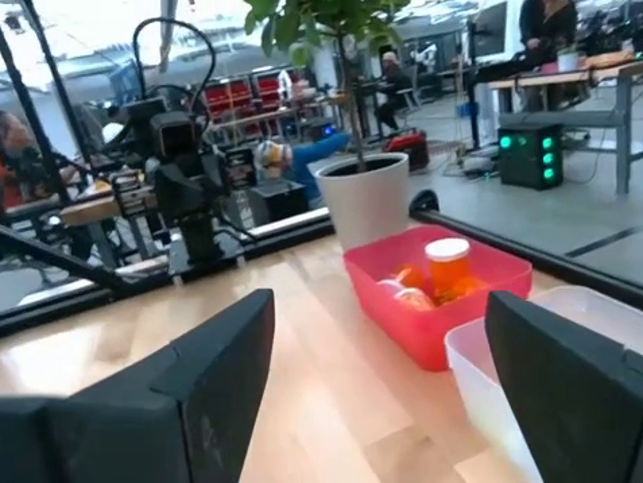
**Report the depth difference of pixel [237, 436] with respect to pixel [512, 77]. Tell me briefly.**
Estimated -3.26 metres.

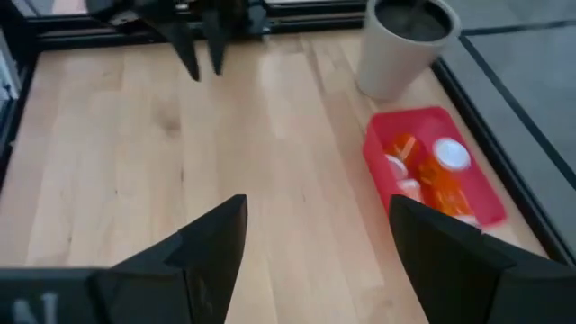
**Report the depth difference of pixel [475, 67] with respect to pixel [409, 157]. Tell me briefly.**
Estimated 1.64 metres.

